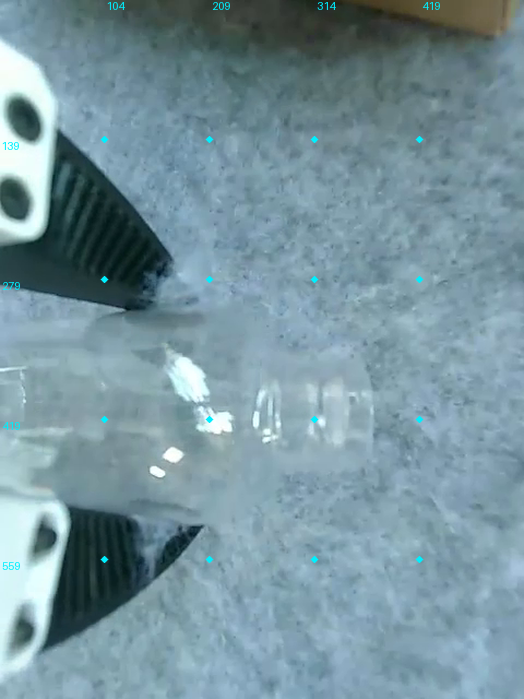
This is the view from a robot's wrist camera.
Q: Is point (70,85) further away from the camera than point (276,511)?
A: yes
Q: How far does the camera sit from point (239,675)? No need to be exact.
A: 13 cm
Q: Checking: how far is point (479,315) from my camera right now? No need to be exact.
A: 11 cm
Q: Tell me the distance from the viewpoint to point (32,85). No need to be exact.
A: 7 cm
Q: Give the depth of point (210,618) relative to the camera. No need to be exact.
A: 13 cm
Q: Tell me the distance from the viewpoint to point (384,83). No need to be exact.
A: 13 cm
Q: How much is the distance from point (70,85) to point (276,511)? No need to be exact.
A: 16 cm
